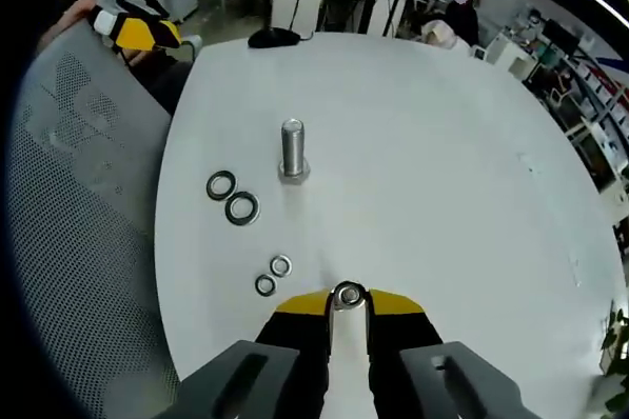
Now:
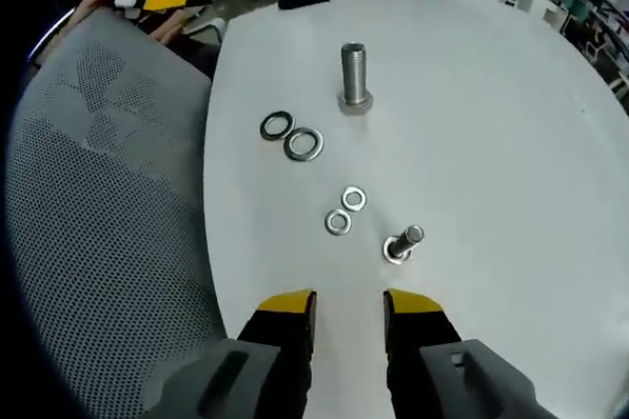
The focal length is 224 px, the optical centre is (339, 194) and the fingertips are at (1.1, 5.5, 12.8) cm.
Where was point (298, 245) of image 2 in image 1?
[232, 301]
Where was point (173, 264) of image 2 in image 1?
[124, 291]
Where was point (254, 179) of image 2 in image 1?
[197, 235]
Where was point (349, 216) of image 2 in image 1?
[276, 281]
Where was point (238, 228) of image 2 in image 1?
[182, 277]
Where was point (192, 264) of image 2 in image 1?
[142, 297]
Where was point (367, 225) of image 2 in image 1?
[291, 290]
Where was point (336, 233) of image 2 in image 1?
[264, 294]
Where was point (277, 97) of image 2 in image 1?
[226, 152]
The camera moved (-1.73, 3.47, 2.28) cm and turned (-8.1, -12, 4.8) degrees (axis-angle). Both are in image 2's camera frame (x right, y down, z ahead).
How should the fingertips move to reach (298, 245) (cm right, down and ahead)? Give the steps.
Same point in image 1: (232, 301)
Lens distortion: too large to triangulate
Depth by eye ~ 16.3 cm
Right of the camera ~ -3.1 cm
Down from the camera ~ 3.9 cm
From the fingertips = (right, down, depth) - fingertips = (-3.1, 3.9, 16.3) - (1.1, 5.5, 12.8) = (-4.2, -1.6, 3.5) cm
Is that point where the fingertips would close? no
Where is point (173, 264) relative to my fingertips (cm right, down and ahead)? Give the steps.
Same point in image 1: (124, 291)
Lens distortion: too large to triangulate
Depth by eye ~ 14.8 cm
Right of the camera ~ -14.5 cm
Down from the camera ~ 6.2 cm
From the fingertips = (right, down, depth) - fingertips = (-14.5, 6.2, 14.8) - (1.1, 5.5, 12.8) = (-15.6, 0.7, 2.0) cm
Is that point where the fingertips would close? no
